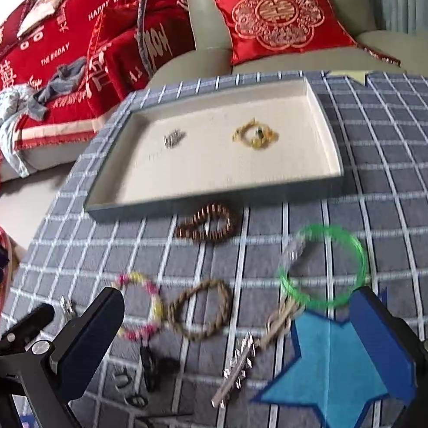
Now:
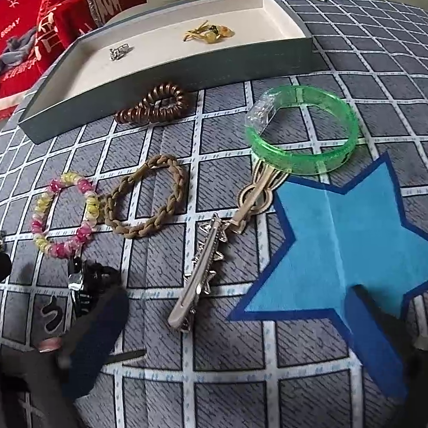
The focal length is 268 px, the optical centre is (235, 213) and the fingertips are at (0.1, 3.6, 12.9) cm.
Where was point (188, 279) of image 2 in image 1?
[226, 377]
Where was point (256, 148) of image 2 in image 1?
[284, 285]
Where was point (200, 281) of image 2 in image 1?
[234, 380]
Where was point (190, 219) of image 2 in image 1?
[231, 333]
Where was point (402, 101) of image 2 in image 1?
[414, 230]
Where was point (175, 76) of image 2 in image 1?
[224, 198]
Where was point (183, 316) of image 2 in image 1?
[221, 399]
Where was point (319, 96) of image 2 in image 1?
[341, 237]
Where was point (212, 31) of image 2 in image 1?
[258, 136]
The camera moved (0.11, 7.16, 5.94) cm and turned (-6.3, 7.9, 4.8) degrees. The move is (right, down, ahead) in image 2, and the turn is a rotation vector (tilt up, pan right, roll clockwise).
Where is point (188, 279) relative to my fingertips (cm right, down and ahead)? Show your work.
In image 1: (226, 377)
Lens distortion: too large to triangulate
Depth ≈ 12.8 cm
Right of the camera ≈ -2.3 cm
Down from the camera ≈ 3.3 cm
From the fingertips = (right, down, depth) - fingertips = (-2.3, 3.3, 12.8) - (0.1, 3.6, 12.9) = (-2.4, -0.3, -0.1) cm
Would the fingertips close on that exact spot? maybe
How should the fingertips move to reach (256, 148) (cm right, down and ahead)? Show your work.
In image 1: (284, 285)
Lens distortion: small
Corrected for the turn = (284, 285) rotated by (6.3, -7.9, -4.8) degrees = (250, 251)
Shift in y = 251 - 148 = 103 px
Pixels from centre = 251 - 213 = 38 px
Depth = (focal length × move down - pixels from centre × move ahead) / shift = (268 × 7.16 - 38 × 5.94) / 103 = (1918.88 - 225.72) / 103 = 1693.16 / 103 = 16.4 cm
Right of the camera = (x - centre x) × depth / focal length = (256 - 235) × 16.4 / 268 = 1.3 cm
Down from the camera = (y - centre y) × depth / focal length = (148 - 213) × 16.4 / 268 = -4.0 cm
From the fingertips = (right, down, depth) - fingertips = (1.3, -4.0, 16.4) - (0.1, 3.6, 12.9) = (1.2, -7.6, 3.5) cm
Would the fingertips close on that exact spot? no
